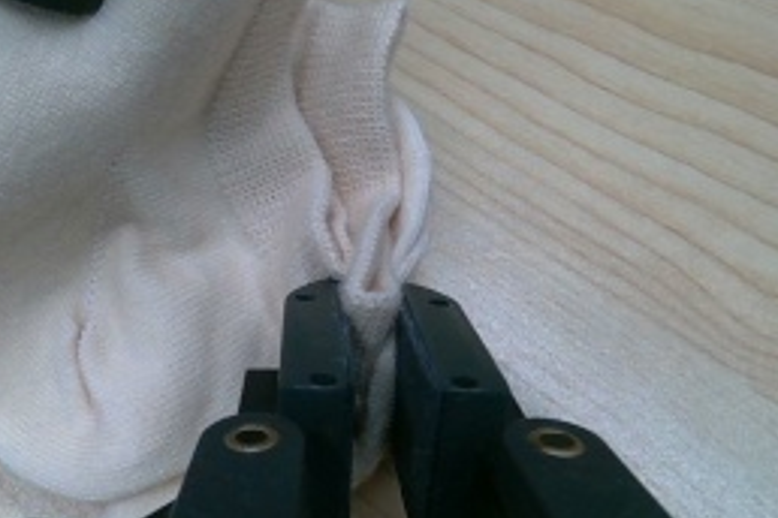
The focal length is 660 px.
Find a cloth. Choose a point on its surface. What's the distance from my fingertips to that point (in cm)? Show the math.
Where the fingertips would meet: pixel (364, 354), depth ≈ 11.2 cm
Cloth: pixel (58, 209), depth ≈ 8.9 cm
Ahead = object depth − fingertip depth = 8.9 − 11.2 = -2.3 cm
Right of the fingertips ≈ -4.3 cm
Down from the fingertips ≈ -2.1 cm
Total distance = √(ahead² + right² + down²) = √((-2.3)² + (-4.3)² + (-2.1)²) = 5.3 cm
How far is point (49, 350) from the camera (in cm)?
9.9
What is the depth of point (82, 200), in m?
0.09
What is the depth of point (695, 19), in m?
0.15
